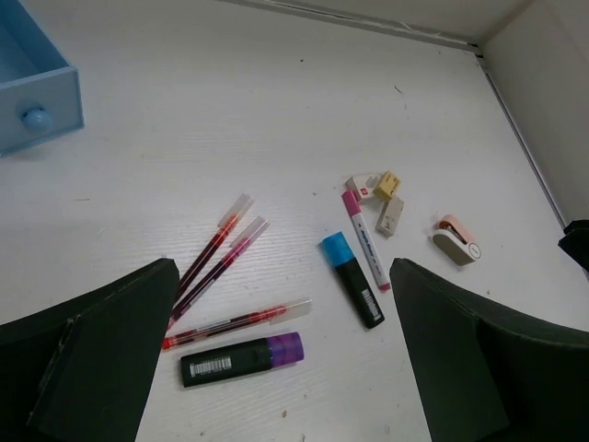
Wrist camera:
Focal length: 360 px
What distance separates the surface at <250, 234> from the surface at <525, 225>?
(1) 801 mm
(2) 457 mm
(2)
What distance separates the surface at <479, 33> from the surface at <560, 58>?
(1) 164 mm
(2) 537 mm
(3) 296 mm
(1)
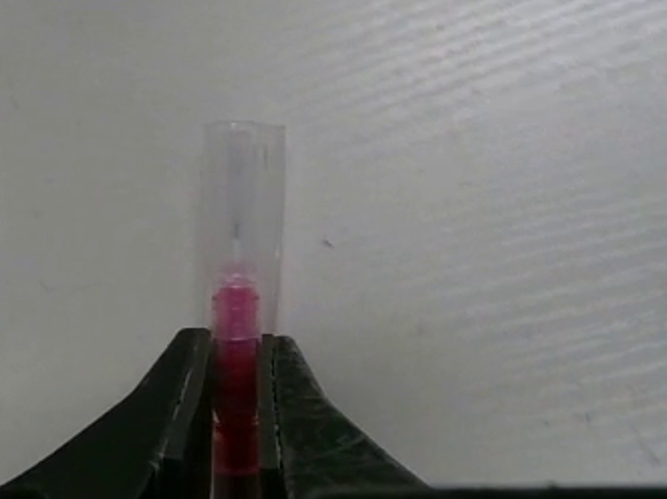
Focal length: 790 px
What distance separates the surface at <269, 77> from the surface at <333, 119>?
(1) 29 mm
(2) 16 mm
(2)
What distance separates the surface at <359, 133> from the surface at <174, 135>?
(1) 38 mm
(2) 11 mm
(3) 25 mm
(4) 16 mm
(1)
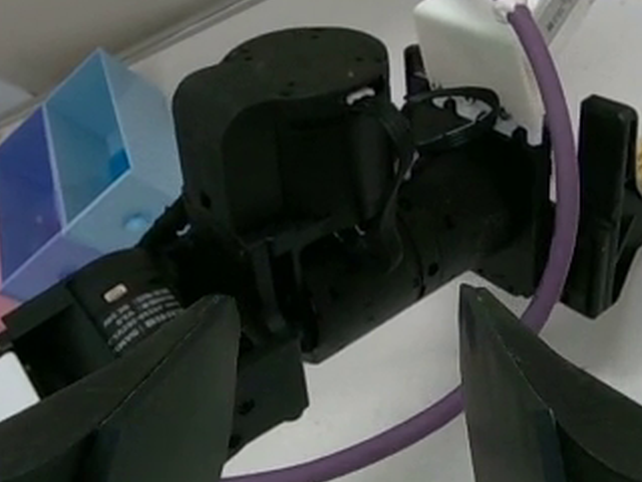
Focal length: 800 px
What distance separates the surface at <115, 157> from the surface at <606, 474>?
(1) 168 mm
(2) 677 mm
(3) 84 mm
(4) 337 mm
(2)
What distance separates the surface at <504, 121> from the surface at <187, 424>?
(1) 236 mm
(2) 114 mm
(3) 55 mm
(1)
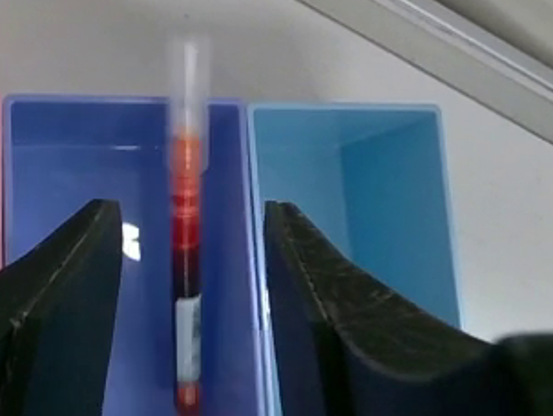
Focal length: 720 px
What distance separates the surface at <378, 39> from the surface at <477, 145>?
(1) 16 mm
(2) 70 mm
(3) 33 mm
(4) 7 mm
(2)
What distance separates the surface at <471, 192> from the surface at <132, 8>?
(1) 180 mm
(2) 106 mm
(1)
